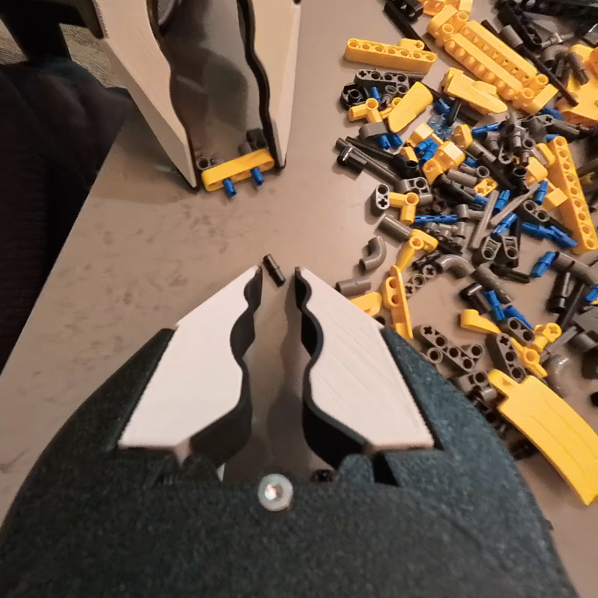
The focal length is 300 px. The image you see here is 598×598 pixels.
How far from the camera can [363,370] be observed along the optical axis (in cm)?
8.2

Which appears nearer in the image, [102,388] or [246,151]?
[102,388]

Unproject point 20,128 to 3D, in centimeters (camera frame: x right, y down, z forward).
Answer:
(-19.6, -12.0, 20.4)

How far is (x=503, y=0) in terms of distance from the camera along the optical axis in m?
0.216

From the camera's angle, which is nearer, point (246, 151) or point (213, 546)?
point (213, 546)

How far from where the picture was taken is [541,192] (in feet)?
0.593

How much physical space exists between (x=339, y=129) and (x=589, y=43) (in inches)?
7.65

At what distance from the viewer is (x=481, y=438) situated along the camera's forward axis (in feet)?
0.221

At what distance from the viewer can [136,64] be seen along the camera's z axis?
0.122 meters

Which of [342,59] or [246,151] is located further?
[342,59]

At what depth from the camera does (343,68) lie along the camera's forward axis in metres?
0.193

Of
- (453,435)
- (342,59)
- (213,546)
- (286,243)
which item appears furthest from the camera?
(342,59)

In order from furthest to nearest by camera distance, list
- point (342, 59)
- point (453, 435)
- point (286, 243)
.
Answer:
point (342, 59)
point (286, 243)
point (453, 435)

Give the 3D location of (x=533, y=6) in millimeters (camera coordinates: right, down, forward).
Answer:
(156, -195, 213)

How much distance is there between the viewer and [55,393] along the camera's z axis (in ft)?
0.428

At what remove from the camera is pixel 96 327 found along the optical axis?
139mm

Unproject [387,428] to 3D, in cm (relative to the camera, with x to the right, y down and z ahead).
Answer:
(1.9, 2.8, 6.8)

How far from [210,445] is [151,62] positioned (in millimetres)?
148

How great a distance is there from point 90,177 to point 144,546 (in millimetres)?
311

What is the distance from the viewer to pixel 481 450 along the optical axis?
0.213 feet

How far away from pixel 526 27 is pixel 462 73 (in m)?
0.062

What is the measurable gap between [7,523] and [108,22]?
0.524ft

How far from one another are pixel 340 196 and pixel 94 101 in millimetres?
288
